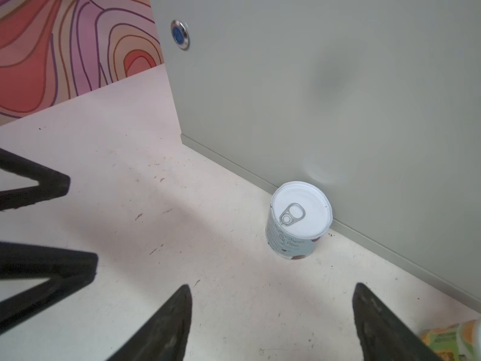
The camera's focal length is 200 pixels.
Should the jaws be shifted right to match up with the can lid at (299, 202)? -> Yes
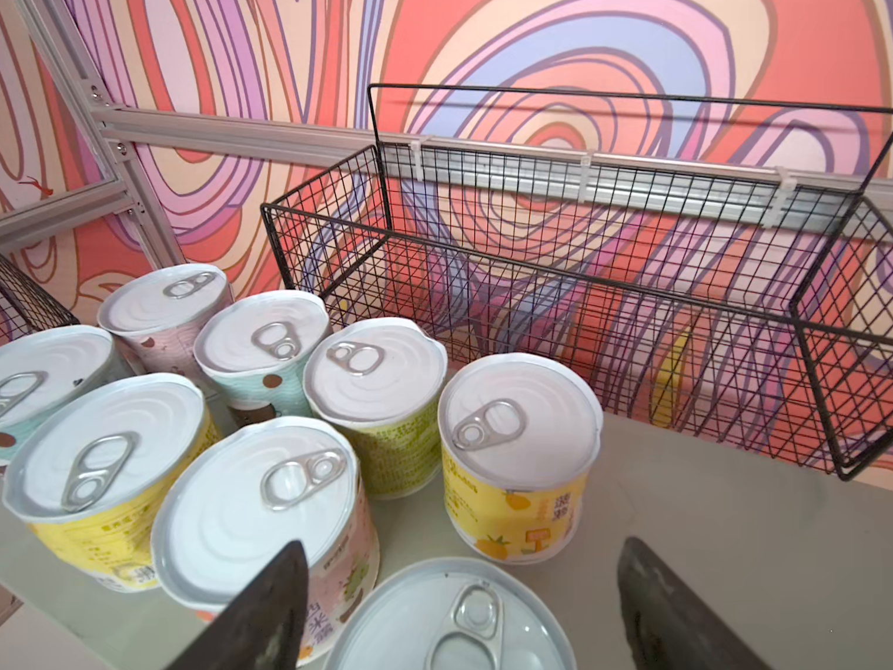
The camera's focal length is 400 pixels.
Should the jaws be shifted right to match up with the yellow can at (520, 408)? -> Yes
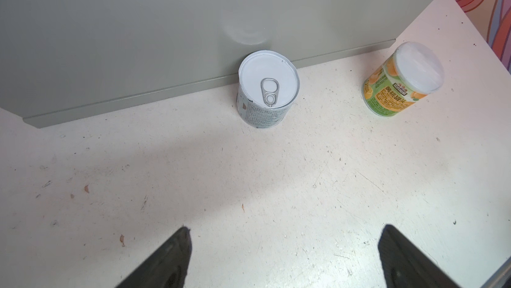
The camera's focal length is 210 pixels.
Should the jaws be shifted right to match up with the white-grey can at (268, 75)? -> No
